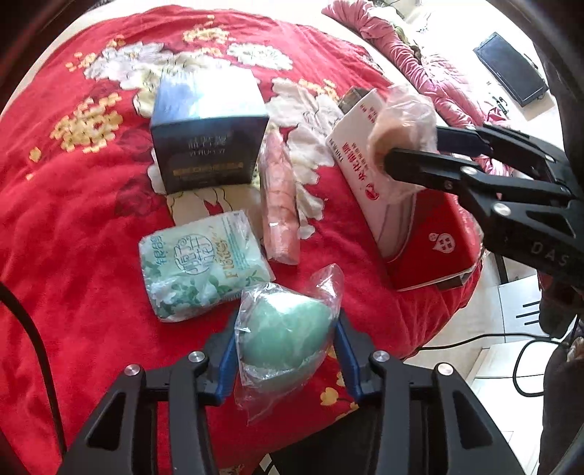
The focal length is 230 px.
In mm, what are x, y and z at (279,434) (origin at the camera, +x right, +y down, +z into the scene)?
(-7, 126, 121)

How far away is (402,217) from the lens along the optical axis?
6.87 inches

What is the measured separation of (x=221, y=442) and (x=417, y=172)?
7.85 inches

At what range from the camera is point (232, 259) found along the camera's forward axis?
0.429 feet

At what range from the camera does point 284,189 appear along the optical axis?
0.484 ft

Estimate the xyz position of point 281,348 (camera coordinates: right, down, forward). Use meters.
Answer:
(-0.003, 0.040, 0.091)

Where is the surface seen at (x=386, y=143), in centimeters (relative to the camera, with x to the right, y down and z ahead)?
(5.2, -6.1, 10.3)

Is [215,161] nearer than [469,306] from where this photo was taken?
Yes

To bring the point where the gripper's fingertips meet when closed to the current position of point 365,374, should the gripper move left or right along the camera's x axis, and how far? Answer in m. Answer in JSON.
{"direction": "right", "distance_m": 0.028}

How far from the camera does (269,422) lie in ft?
0.40

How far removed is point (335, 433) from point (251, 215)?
0.21 meters

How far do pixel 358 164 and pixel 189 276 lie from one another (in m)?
0.17

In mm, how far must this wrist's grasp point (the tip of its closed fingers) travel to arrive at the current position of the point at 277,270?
40

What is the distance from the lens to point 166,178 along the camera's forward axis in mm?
139

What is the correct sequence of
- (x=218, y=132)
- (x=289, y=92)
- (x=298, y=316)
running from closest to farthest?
(x=298, y=316)
(x=218, y=132)
(x=289, y=92)

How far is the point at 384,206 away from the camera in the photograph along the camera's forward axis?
0.613ft

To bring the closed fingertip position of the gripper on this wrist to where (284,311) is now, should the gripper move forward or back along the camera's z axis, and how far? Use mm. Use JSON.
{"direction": "back", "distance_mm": 35}

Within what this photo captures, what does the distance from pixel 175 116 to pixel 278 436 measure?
0.720 ft

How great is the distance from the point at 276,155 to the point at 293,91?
15.5 centimetres

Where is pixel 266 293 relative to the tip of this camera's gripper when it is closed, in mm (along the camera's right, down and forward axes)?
(-11, -17, -28)

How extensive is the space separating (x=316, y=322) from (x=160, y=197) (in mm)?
142

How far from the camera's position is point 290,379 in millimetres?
94

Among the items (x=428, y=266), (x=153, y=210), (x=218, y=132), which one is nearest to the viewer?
(x=218, y=132)

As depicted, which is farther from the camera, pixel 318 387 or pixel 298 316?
pixel 318 387

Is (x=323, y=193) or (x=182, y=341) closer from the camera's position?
(x=182, y=341)

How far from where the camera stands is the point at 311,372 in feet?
0.33

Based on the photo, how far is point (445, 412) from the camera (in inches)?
1.70
